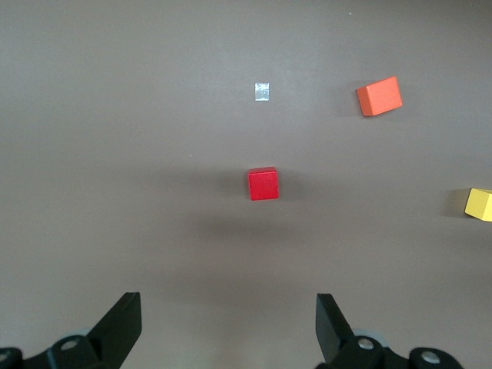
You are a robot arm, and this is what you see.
The left/right gap between the gripper fingers and the red block at 262,183 measures 34 millimeters to the right.
For the fingers to line up with the orange cube at 380,97, the hand should shift 221 millimeters to the right.
Along where the gripper points, the separation between its tips and the orange cube at 380,97 is 329 millimeters.
The camera sees the red block at 262,183 at a depth of 517 millimeters.
